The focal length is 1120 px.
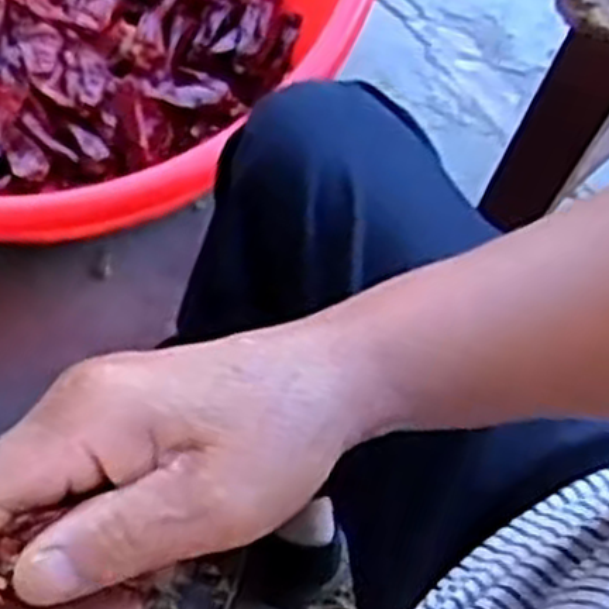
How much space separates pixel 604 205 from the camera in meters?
0.38

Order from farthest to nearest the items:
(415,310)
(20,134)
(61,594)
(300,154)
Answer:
(20,134), (300,154), (415,310), (61,594)

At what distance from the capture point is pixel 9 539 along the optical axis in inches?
12.27

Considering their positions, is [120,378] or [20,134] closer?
[120,378]

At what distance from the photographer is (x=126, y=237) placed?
989mm

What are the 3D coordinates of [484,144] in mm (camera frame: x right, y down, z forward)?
(153, -136, 971)

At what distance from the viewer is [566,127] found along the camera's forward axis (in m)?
0.62

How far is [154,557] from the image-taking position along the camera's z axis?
12.11 inches

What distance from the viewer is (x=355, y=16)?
34.92 inches

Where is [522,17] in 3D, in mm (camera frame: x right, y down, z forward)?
(191, -252, 1005)

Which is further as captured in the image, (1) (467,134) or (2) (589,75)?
(1) (467,134)

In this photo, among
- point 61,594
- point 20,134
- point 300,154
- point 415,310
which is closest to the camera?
point 61,594

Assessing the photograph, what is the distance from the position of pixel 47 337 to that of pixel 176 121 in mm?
221

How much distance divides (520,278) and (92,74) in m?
0.65

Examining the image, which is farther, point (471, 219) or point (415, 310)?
point (471, 219)

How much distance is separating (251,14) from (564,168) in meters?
0.42

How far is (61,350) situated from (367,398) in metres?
0.69

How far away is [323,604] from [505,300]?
0.57 m

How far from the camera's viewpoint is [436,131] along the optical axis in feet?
3.21

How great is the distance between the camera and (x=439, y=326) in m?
0.35

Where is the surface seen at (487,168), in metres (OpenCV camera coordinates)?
(0.154, -0.115, 0.961)

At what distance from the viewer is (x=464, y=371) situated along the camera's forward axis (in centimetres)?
35.8

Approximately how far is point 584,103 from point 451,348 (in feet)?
0.97
